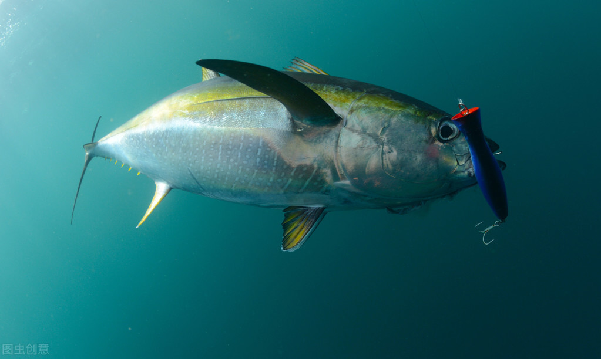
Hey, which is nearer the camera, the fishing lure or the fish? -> The fishing lure.
